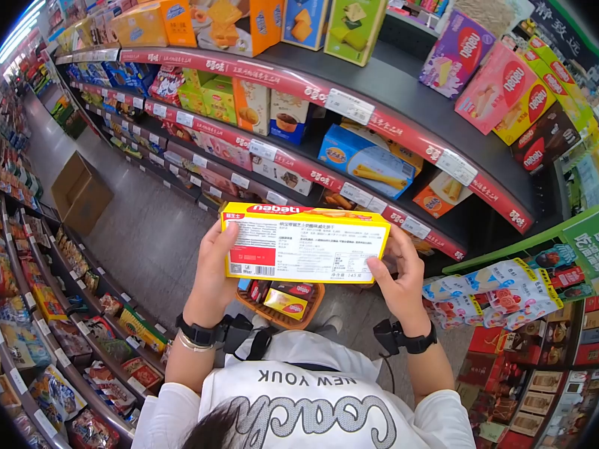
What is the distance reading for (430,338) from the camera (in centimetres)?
27.4

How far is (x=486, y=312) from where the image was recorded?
0.59m

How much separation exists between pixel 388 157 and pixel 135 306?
1.64 metres

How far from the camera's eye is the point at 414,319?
10.77 inches

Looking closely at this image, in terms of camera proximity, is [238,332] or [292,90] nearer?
[238,332]

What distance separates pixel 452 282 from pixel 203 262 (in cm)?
71.6

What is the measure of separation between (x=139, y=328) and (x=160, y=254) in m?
0.57

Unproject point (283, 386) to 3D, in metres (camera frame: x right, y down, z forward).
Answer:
(-0.021, 0.206, 0.241)

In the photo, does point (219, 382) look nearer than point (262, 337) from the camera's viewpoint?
Yes

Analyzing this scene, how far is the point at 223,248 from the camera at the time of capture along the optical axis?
246 mm

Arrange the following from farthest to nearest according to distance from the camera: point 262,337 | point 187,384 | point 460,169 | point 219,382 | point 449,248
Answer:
point 449,248
point 262,337
point 460,169
point 187,384
point 219,382

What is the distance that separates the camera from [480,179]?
1.047ft

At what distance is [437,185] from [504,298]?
410 millimetres

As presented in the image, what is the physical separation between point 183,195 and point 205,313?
58.80 inches

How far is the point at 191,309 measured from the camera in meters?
0.27

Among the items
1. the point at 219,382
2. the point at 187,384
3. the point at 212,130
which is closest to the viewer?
the point at 219,382

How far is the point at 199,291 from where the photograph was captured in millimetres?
260

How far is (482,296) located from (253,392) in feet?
2.46

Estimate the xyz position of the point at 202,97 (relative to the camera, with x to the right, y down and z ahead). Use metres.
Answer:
(-0.270, -0.351, 0.527)

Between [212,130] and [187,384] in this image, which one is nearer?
[187,384]

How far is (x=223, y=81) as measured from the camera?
50.8 cm

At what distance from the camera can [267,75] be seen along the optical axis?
35.4cm

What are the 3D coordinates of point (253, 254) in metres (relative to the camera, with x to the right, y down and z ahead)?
(-0.054, 0.036, 0.269)
